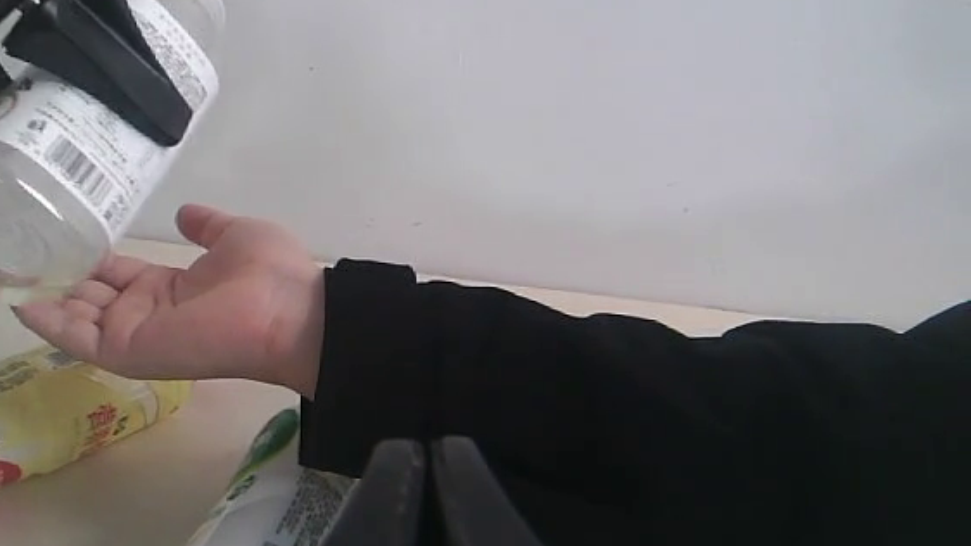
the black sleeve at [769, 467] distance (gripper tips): 22 centimetres
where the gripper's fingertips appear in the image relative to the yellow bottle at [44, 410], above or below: below
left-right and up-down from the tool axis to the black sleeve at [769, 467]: 13 centimetres right, 10 centimetres down
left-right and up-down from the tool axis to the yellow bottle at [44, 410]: 19 centimetres left, 15 centimetres down
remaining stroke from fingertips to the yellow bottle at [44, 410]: 29 centimetres
